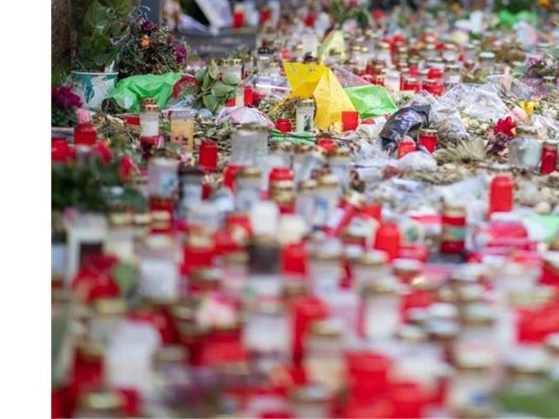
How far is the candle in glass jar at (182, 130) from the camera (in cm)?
1227.3
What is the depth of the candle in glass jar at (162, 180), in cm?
951.7
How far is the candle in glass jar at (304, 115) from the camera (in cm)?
1320.2
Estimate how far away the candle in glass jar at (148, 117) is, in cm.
1215.4
